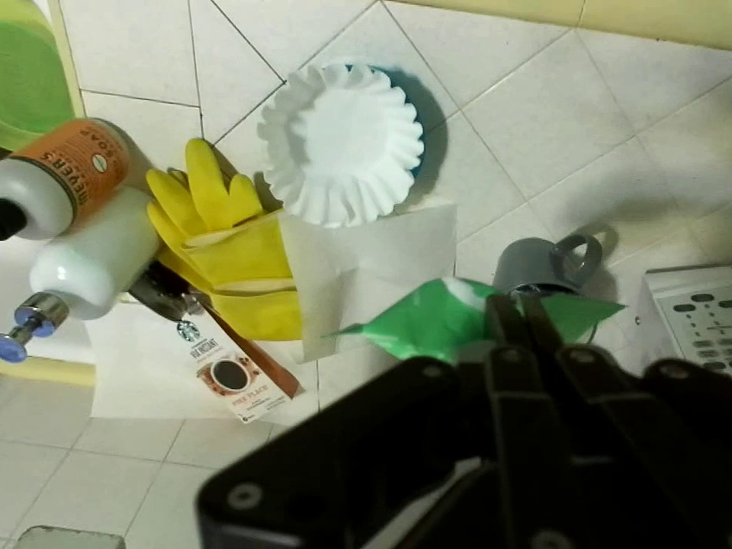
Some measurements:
Give the depth of pixel <425, 490> relative to the camera. Use centimeters.

approximately 11.9 centimetres

What's the distance to pixel <700, 81> from the camera position, in centimeters?

approximately 44.0 centimetres

Let me know the depth of pixel <216, 253>. Use centimeters.

approximately 55.2 centimetres

Which has the larger depth value, pixel <548, 184> or pixel <232, 425>?

pixel <232, 425>

Could you estimate how far pixel <435, 207> is from the camera, in centimeters?

approximately 54.0 centimetres

What's the depth to pixel <336, 143>, in centimeters?

approximately 48.6 centimetres

Any idea how far pixel <548, 184> is from pixel <435, 207>, in centimeters?

approximately 10.8 centimetres

What is the true 3D distance from pixel <232, 425> to pixel <700, 81>, in centimeters?

approximately 63.3 centimetres

